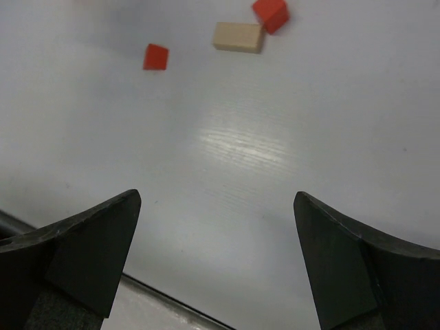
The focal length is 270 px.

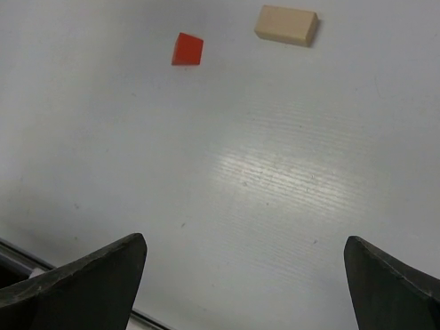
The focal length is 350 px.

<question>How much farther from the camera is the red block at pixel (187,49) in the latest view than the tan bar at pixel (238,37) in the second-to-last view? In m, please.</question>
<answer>0.071 m</answer>
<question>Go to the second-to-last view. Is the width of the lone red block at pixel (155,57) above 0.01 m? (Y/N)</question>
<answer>Y</answer>
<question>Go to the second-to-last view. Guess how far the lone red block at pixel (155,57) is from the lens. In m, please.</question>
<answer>0.366 m</answer>
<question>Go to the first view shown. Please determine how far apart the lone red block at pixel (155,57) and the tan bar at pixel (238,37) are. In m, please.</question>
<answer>0.120 m</answer>
